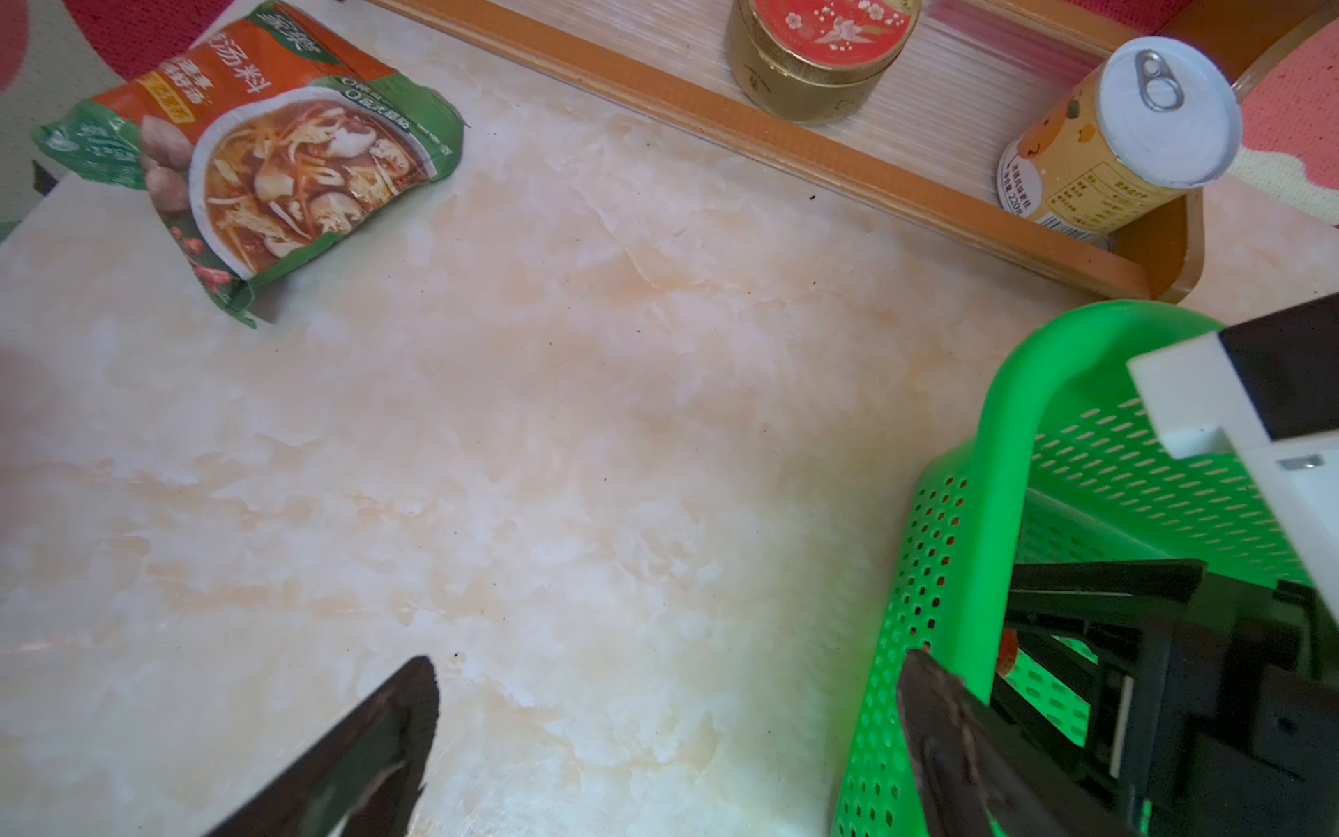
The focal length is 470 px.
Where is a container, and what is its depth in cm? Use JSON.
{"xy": [811, 54], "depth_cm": 24.0}
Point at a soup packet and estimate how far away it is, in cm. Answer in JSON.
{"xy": [272, 134], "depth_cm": 21.7}
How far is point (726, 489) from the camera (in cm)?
22.4
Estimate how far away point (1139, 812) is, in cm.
10.8
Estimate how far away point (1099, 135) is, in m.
0.23
